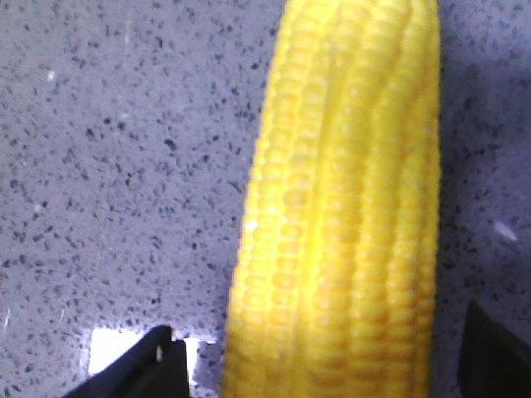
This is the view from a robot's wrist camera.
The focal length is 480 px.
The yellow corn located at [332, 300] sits 0.8 in from the gripper's fingertips.
